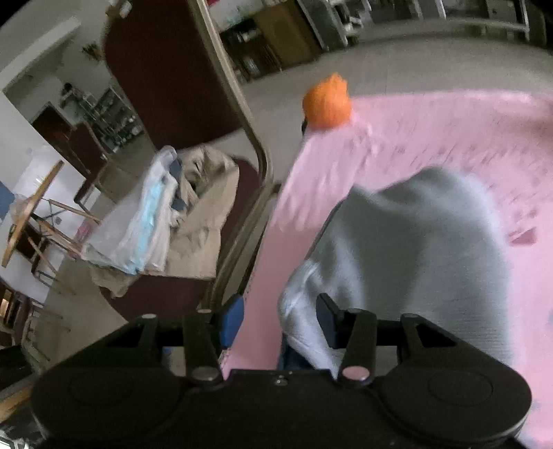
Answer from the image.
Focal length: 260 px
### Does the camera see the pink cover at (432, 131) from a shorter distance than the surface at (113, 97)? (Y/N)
Y

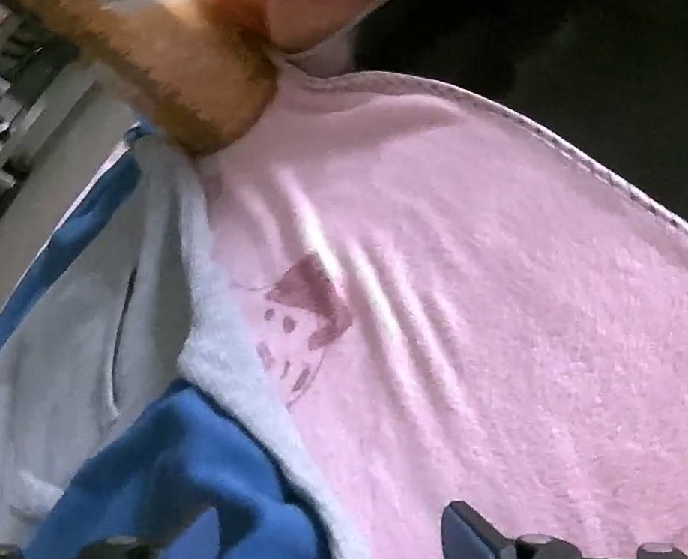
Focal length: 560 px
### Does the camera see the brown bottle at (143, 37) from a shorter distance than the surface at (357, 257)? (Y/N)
N

